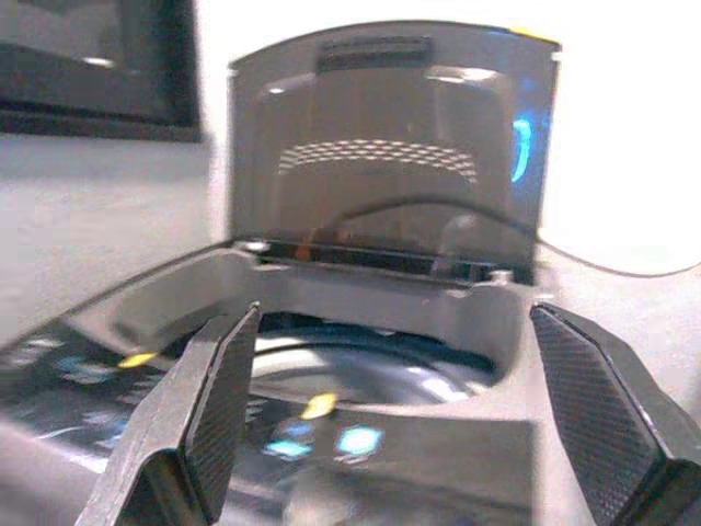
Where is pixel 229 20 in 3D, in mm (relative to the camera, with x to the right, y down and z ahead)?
(-221, -420, 770)

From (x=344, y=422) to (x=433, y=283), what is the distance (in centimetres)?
29.8

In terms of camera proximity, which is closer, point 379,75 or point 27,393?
point 27,393

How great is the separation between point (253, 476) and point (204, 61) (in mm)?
765

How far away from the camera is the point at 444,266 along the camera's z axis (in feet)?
1.70

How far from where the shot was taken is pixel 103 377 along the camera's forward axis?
297 mm

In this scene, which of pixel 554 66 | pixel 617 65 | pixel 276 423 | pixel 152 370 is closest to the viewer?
pixel 276 423

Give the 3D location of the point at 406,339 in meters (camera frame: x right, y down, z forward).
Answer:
(0.063, 0.098, 0.539)

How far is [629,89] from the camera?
1.873 ft

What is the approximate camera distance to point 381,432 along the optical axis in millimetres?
221

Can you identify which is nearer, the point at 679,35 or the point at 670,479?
the point at 670,479

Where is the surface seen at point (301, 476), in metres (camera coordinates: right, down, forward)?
(-0.024, 0.096, 0.195)

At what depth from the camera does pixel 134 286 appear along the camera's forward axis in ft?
1.58

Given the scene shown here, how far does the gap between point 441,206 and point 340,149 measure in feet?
0.49

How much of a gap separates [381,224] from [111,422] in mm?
382

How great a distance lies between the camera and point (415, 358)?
0.53 meters

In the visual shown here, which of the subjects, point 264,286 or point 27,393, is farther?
point 264,286

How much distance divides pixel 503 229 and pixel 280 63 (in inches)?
14.02

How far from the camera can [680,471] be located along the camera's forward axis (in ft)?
0.22

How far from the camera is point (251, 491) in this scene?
0.618 feet

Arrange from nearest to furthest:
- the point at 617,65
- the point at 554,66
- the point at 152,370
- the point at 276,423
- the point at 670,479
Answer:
the point at 670,479 < the point at 276,423 < the point at 152,370 < the point at 554,66 < the point at 617,65

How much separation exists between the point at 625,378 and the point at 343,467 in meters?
0.15

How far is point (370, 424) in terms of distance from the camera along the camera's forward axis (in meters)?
0.23
